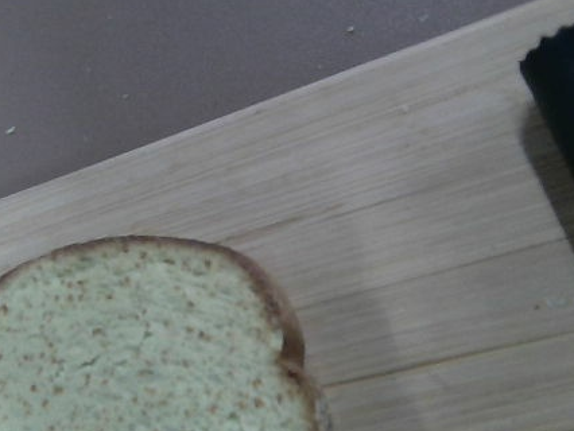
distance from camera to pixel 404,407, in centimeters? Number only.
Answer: 17.1
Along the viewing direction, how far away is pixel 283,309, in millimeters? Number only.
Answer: 169
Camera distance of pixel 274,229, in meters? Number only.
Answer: 0.188
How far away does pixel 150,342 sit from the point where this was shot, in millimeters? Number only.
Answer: 170
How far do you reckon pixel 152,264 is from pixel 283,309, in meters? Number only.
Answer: 0.039
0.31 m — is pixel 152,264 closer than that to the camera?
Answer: yes
